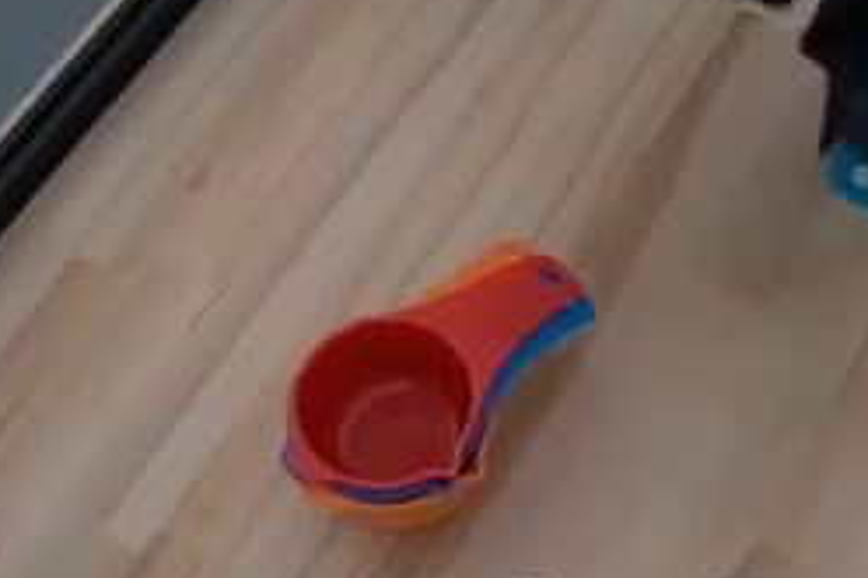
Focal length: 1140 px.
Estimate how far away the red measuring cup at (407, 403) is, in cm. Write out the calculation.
True size ≈ 14.0 cm
Edge pixels: (292, 464), (590, 308)
Size in the image = √((590 − 292)² + (464 − 308)²) = 336 px
Depth = focal length × true size / size in the image = 1140 × 14.0 / 336 = 47.5 cm
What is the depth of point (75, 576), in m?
0.488
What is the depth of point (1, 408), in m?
0.512
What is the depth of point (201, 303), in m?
0.533
